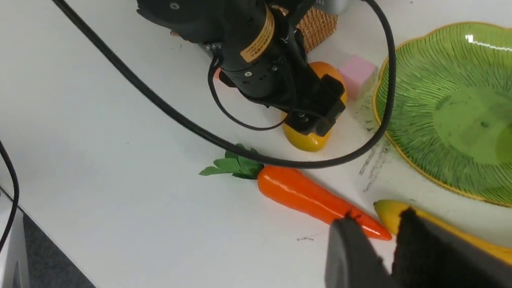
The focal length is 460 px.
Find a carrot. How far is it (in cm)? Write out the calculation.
Location: (286, 186)
Opposite edges: (216, 159), (378, 222)
Size in pixels = √((378 - 216)² + (222 - 159)²) = 174 px
Real size ≈ 17.6 cm
Distance from the camera = focal length · real size / size in pixels = 460 · 17.6 / 174 = 46.5 cm
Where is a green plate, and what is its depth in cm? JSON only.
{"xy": [449, 131], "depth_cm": 52.9}
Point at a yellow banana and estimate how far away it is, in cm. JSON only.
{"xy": [388, 207], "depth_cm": 46.4}
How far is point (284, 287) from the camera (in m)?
0.463
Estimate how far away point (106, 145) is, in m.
0.606
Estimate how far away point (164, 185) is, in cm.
55.4
